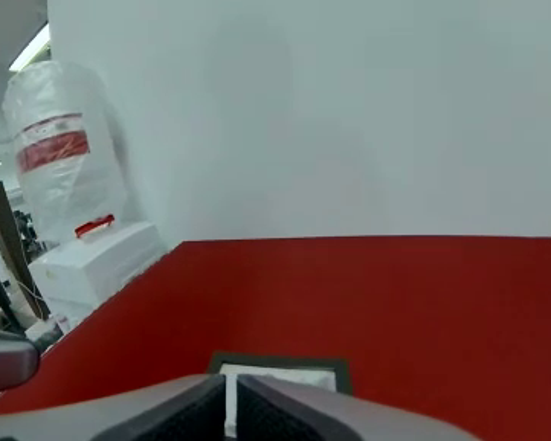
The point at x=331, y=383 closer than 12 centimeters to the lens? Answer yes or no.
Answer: no
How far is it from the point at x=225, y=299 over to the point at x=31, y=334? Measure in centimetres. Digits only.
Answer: 205.1
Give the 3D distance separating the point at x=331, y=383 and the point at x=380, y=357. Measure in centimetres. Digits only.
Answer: 7.7
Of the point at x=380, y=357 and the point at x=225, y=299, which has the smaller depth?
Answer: point at x=380, y=357
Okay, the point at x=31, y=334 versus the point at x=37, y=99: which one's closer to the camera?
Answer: point at x=37, y=99
